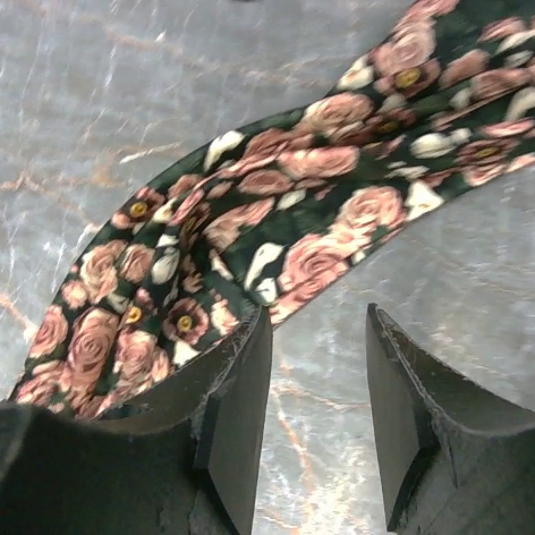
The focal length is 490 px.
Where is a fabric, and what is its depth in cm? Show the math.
Location: (249, 226)
Edges: (268, 118), (358, 262)
Size in pixels = √((358 − 268)² + (262 − 118)²) = 170 px
Real size ≈ 7.5 cm
Depth = focal length × real size ÷ size in pixels = 490 × 7.5 ÷ 170 = 21.6 cm
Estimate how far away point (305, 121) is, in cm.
20.6
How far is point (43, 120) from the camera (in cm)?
25.8
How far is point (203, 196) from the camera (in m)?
0.226
